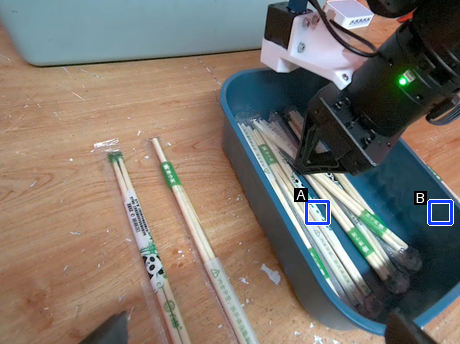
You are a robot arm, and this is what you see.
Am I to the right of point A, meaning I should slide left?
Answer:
Nope.
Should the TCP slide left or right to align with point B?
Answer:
Right.
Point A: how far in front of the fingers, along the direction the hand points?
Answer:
15.3 centimetres.
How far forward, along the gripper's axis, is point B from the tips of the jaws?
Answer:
13.9 centimetres.
